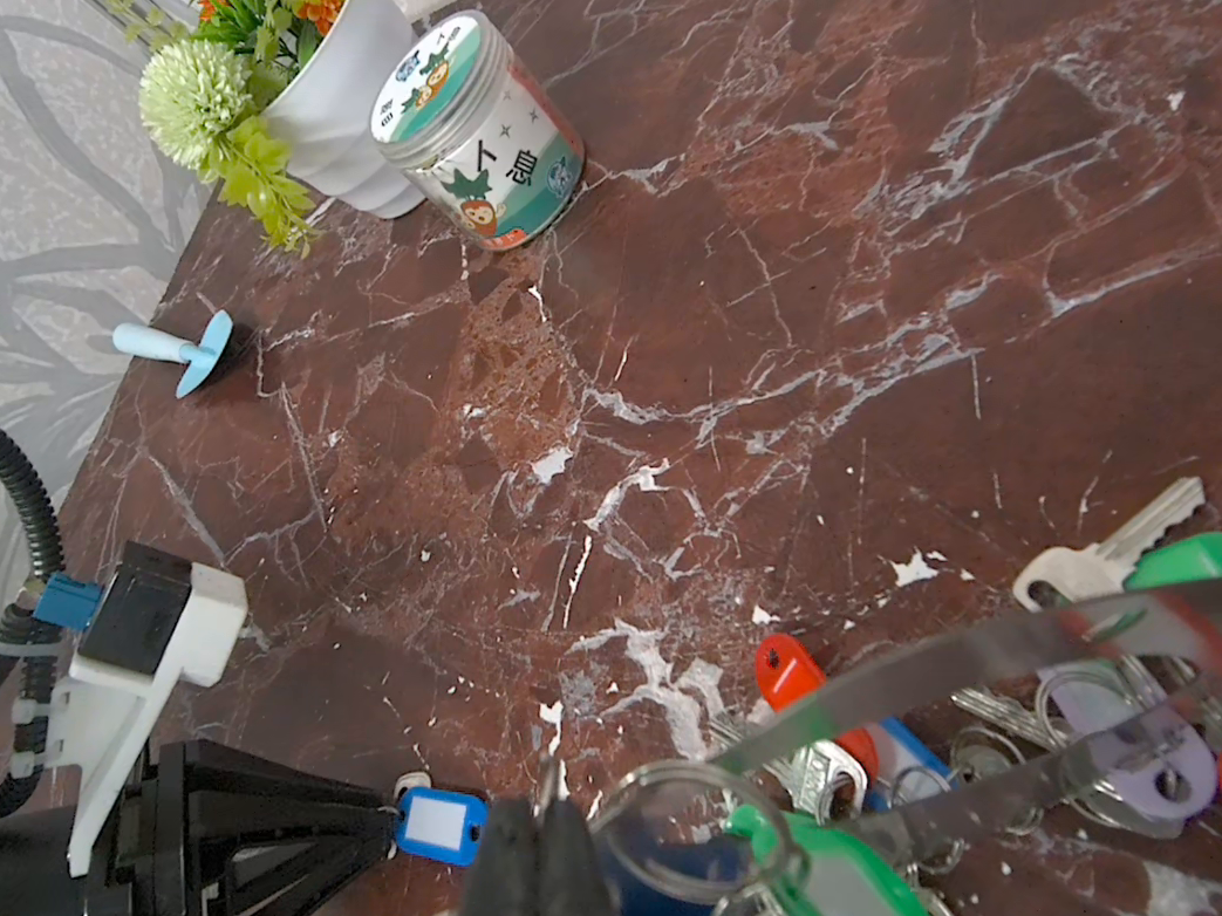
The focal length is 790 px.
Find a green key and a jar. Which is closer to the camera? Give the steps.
Green key: at (1214, 555), depth ≈ 19.0 cm
Jar: at (472, 130), depth ≈ 38.8 cm
Compare the depths: 19.0 < 38.8
Closer: green key
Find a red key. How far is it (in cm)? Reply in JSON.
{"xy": [777, 672], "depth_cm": 25.3}
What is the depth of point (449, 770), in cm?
32.0
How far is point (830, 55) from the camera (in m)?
0.359
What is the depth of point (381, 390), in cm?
46.7
